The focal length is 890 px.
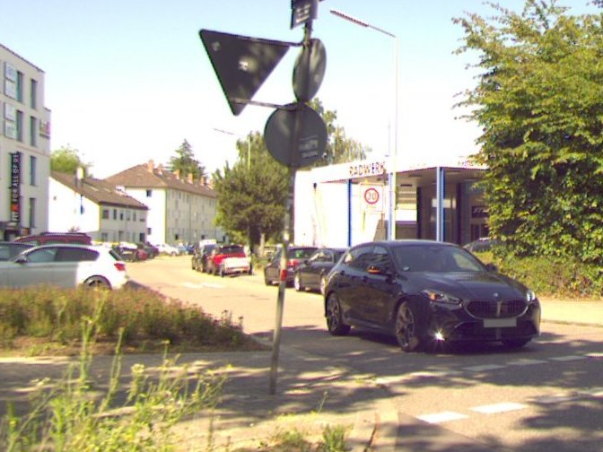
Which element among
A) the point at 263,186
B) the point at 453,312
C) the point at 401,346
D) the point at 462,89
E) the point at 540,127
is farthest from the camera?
the point at 263,186

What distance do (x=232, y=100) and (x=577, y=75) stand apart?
612 inches

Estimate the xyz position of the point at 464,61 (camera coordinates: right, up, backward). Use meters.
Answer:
(4.32, 4.16, -23.08)

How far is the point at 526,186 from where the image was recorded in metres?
22.6

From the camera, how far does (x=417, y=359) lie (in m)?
10.2

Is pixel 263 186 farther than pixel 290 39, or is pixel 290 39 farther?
pixel 263 186

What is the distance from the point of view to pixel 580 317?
16.4 m

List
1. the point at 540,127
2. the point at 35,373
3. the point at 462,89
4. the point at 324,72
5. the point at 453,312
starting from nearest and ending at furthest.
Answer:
the point at 324,72
the point at 35,373
the point at 453,312
the point at 540,127
the point at 462,89

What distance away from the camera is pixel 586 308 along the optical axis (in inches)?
715

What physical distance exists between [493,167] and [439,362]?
14.8 m

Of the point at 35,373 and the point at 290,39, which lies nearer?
the point at 290,39

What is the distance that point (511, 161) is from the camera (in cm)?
2316

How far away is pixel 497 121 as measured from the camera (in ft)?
70.1

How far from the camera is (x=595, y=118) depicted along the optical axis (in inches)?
799

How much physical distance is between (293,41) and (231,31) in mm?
583

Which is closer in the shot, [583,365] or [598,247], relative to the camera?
[583,365]

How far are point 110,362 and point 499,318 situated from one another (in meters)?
4.59

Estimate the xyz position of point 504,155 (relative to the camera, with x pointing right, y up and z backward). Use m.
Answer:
(5.52, 1.83, -23.59)

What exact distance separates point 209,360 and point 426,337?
8.78 ft

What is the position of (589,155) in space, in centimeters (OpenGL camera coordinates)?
(695, 164, -2078)

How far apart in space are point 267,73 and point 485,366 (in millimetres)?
3754

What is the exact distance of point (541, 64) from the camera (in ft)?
67.7

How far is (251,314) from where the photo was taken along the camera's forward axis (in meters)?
18.5
